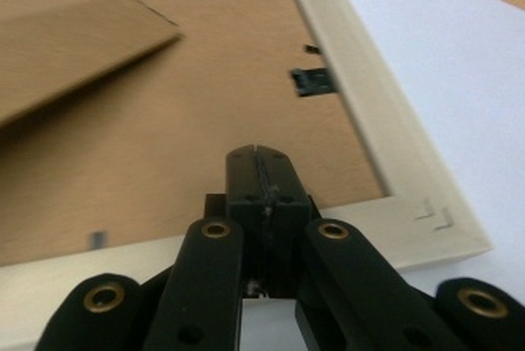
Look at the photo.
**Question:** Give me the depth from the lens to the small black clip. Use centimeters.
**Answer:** 16.4

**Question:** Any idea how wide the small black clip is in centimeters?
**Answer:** 1.8

